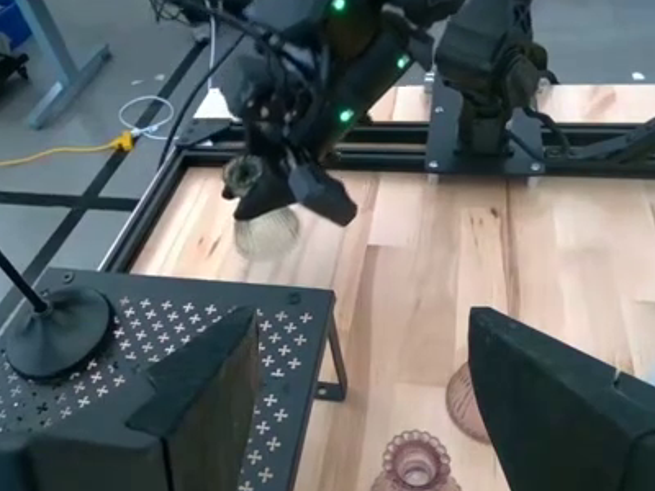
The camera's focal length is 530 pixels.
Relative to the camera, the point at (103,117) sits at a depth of 2.53m.
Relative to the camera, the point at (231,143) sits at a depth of 0.69m.
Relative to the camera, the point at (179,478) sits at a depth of 0.06m.
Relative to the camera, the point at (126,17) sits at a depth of 3.23m.
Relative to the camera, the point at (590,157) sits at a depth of 0.57m.
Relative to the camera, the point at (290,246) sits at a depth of 0.57m.
